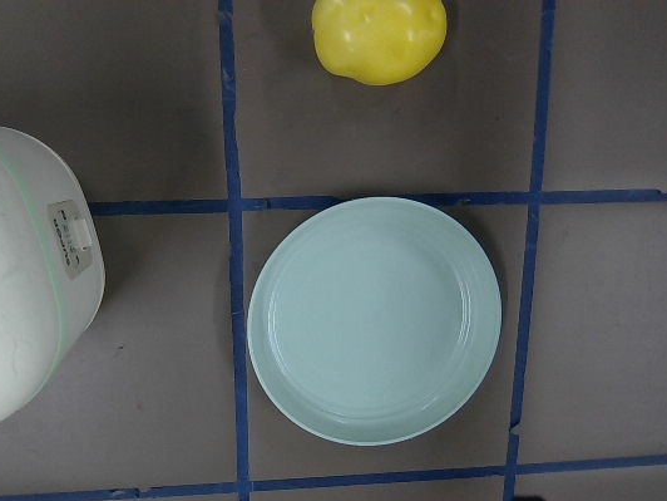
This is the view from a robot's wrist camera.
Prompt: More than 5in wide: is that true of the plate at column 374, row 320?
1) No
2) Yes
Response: 2

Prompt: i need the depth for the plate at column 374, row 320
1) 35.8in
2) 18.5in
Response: 2

